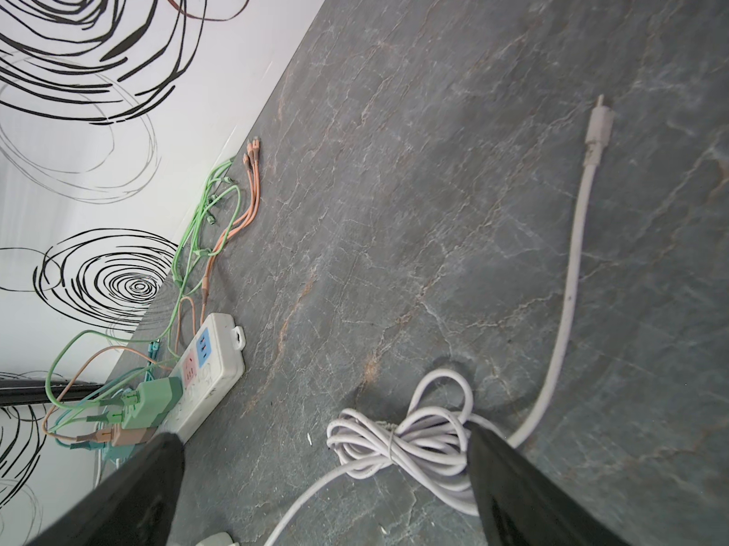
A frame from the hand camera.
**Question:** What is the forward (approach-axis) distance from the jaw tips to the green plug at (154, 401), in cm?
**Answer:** about 19.5 cm

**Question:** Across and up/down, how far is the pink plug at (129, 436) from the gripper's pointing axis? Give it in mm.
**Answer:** left: 261 mm and down: 274 mm

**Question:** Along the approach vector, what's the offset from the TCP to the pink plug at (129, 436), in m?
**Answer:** about 0.206 m

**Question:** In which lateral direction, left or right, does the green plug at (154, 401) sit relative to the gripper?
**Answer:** left

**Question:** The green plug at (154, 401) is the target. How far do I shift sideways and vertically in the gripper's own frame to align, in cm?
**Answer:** left: 20.3 cm and down: 20.1 cm

